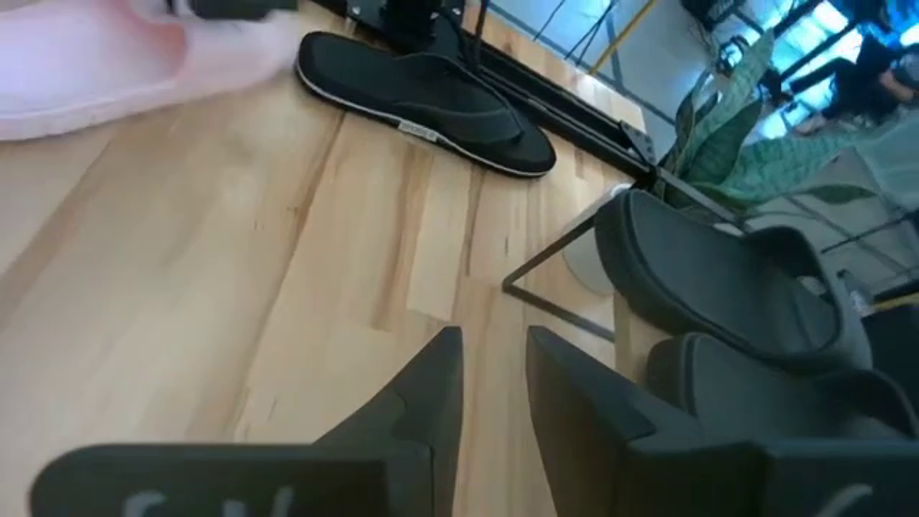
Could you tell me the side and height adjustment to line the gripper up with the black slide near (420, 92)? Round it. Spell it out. Two inches left / two inches up
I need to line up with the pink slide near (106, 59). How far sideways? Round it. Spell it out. Eleven inches left
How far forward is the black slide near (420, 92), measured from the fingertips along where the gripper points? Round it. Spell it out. Fifteen inches
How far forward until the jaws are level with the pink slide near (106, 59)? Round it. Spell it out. Eleven inches
